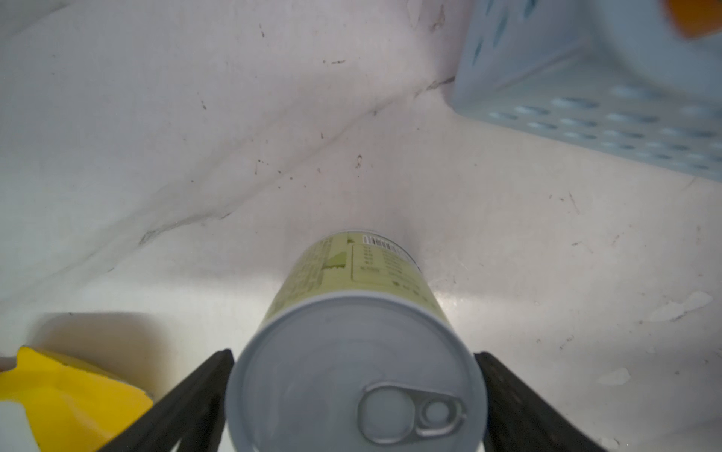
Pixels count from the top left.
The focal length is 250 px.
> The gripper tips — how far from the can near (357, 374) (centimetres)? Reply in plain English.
My estimate: 2.7 centimetres.
